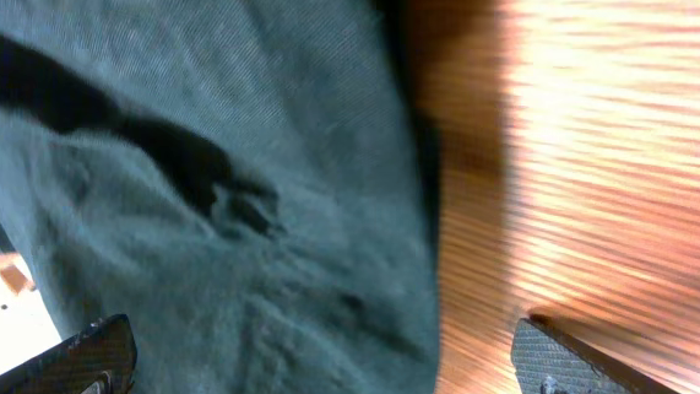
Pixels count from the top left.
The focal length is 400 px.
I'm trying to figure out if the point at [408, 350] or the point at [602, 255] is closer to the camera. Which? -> That would be the point at [602, 255].
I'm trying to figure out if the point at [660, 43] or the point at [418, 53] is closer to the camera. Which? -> That would be the point at [660, 43].
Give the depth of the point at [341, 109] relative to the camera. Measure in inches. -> 3 in from the camera.
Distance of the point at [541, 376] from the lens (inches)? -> Estimated at 3 in.
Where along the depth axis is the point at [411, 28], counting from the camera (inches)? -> Roughly 3 in from the viewpoint.
